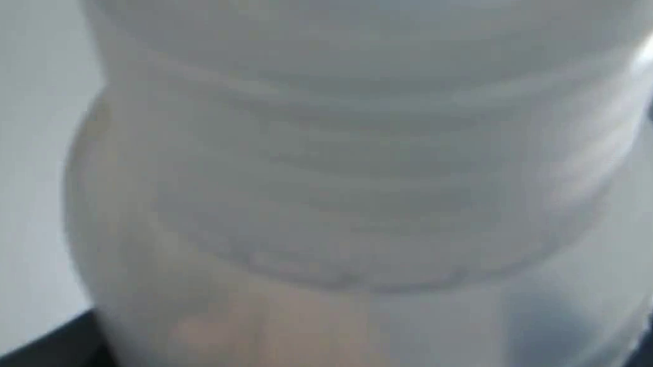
Between point x=22, y=224 and point x=522, y=95, which is nearer the lens?
point x=22, y=224

the depth at point x=108, y=23 in mm?
285 mm

Range to point x=173, y=65 in mm?
279 mm

How long would a straight line from point x=35, y=311 to point x=38, y=188 be in mm?
54 mm

For this image, is point x=38, y=188 less than 590 mm away from the camera? (Y/N)
Y

How far into the scene is point x=35, y=311, counting from the camera in mm?
255 mm

